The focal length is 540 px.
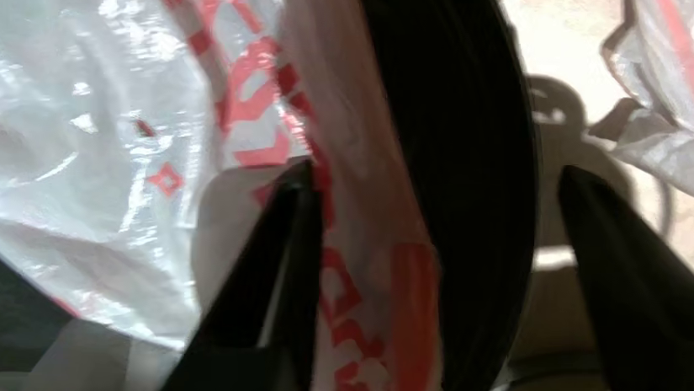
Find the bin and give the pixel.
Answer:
[451,147]

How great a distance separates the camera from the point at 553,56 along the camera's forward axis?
0.374m

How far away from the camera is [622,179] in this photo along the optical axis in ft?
1.287

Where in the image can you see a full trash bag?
(71, 63)

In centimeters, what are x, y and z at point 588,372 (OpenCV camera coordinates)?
(21.1, 15.5, 45.1)

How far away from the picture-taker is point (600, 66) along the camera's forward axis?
0.372 meters

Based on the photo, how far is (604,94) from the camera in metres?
0.377

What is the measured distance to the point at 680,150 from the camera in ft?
0.963

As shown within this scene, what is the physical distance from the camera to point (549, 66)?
37.6 centimetres

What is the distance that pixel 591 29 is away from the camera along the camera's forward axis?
1.199 ft

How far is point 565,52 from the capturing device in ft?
1.221
